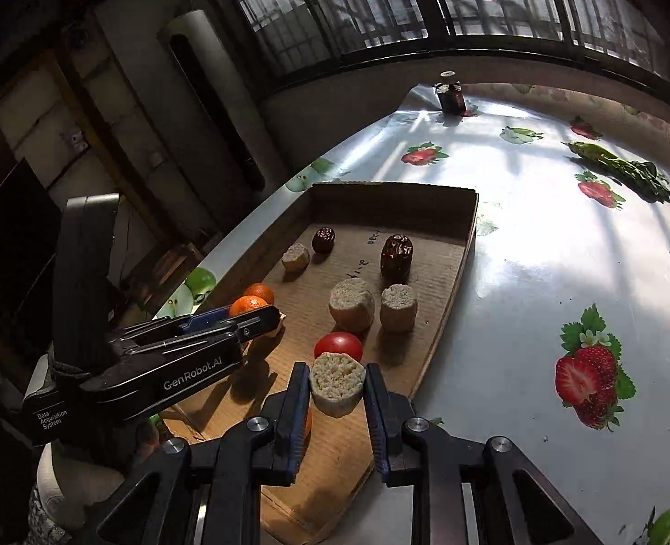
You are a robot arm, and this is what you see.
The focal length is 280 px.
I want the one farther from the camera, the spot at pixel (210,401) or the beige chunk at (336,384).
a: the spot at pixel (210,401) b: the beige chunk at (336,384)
a
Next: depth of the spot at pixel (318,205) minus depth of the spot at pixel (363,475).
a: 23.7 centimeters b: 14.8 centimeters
a
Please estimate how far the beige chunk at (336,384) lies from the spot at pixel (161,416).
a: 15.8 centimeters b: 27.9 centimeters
a
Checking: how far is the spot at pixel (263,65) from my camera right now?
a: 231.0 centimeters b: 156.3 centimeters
b
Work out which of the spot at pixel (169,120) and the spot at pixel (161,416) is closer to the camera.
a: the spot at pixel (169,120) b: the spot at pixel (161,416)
b
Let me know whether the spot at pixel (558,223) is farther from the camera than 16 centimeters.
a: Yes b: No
a
